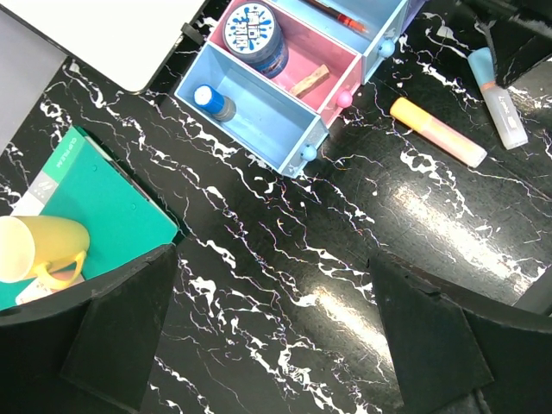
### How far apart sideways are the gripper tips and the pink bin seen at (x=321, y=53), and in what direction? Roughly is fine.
It's 2 inches to the right.

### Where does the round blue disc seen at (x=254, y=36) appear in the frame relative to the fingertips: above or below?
In the frame, the round blue disc seen at (x=254, y=36) is above the fingertips.

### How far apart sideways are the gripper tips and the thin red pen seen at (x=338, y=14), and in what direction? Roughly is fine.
It's 3 inches to the right.

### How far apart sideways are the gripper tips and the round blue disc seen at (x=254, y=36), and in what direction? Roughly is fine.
It's 1 inch to the left.

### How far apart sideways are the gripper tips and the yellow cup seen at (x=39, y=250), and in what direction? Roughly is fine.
It's 11 inches to the left.

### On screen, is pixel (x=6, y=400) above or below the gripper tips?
Pixel (x=6, y=400) appears below the gripper tips in the picture.

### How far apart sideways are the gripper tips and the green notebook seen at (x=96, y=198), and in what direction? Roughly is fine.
It's 10 inches to the left.

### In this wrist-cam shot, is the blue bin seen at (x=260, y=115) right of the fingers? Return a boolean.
False

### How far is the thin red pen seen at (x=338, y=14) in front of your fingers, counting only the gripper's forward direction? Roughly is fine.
It's 15 inches.

